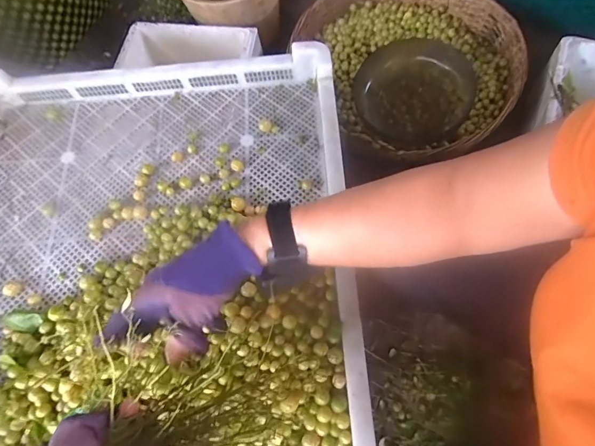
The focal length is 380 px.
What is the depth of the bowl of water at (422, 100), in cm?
79.3
